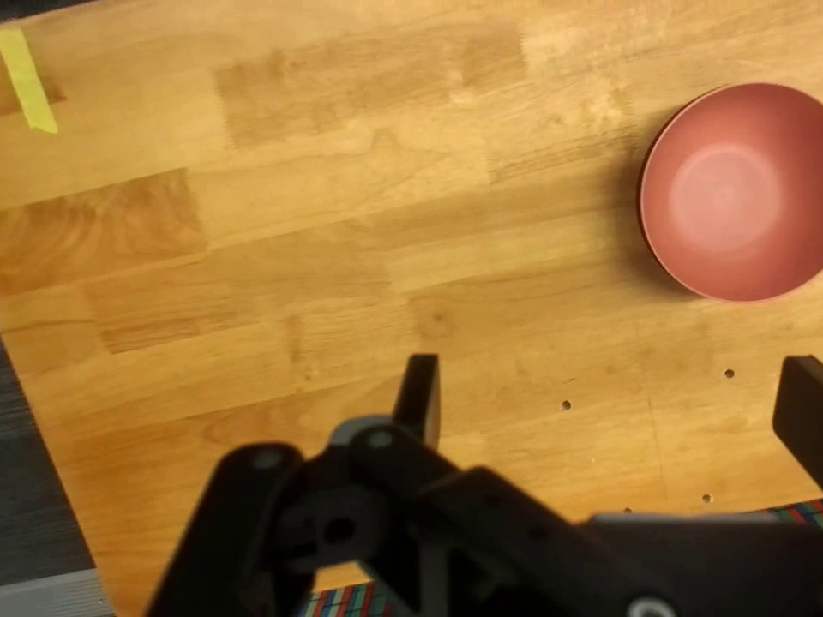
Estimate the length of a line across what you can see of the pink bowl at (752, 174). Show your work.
True span ~ 18.0 cm
Edges: (749, 84), (749, 301)
Span in pixels = 301 - 84 = 217 px
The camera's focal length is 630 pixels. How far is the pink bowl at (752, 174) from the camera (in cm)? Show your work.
Distance = focal length * true span / span in pixels = 630 * 18.0 / 217 = 52.3 cm
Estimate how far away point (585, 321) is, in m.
0.598
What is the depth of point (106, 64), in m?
0.549
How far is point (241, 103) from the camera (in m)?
0.557
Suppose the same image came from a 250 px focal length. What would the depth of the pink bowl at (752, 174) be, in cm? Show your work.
Distance = focal length * true span / span in pixels = 250 * 18.0 / 217 = 20.7 cm
